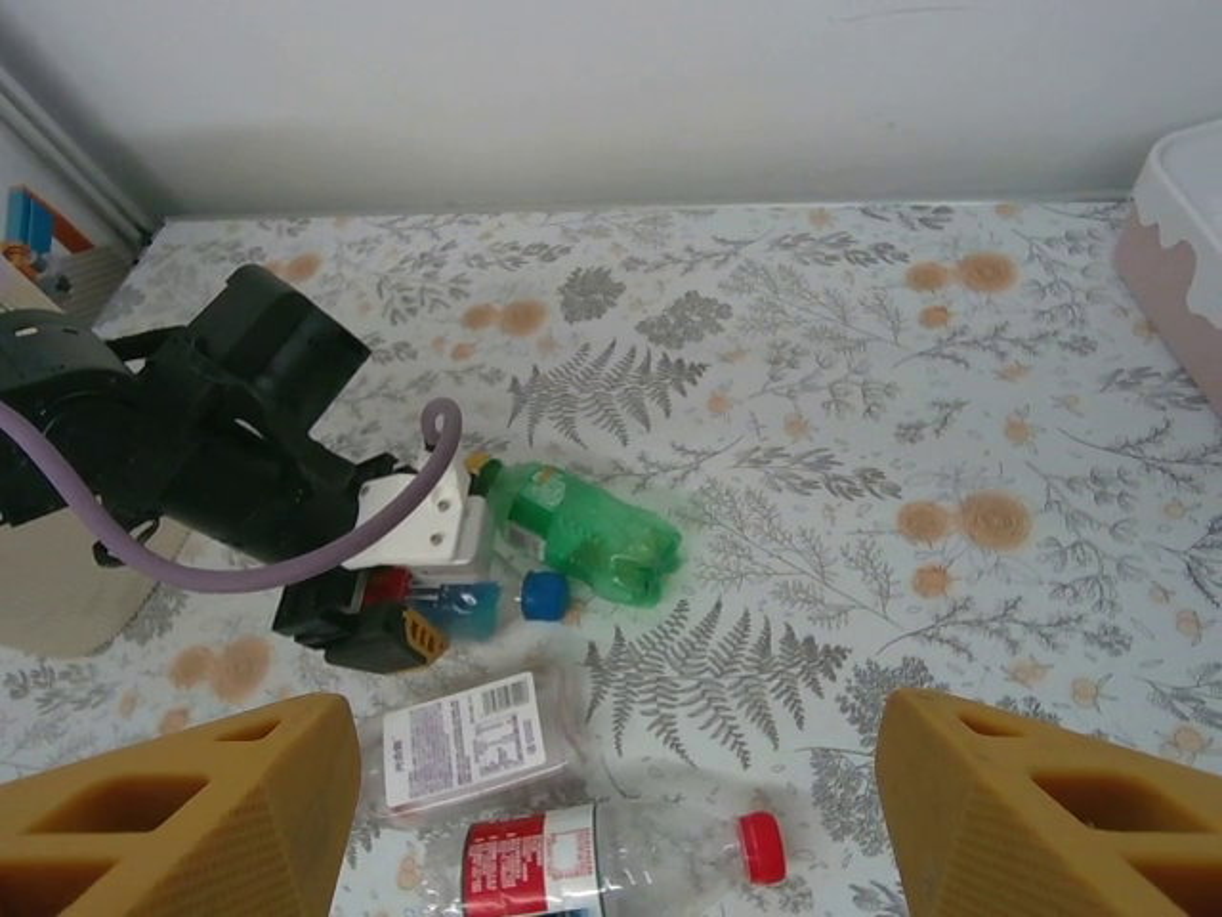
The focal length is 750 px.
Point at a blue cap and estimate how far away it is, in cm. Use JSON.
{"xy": [545, 598], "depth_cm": 46.0}
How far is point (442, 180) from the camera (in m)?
0.759
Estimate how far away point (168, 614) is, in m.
0.560
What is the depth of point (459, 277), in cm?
67.8
